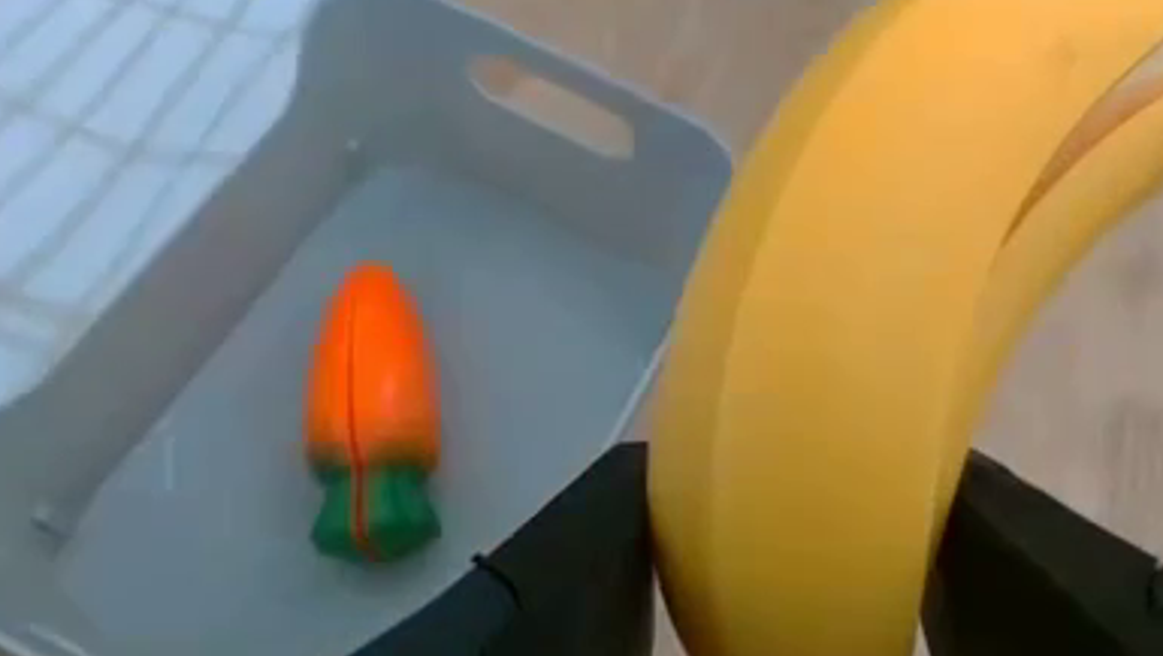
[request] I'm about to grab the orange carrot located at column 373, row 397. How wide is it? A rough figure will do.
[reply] 0.04 m
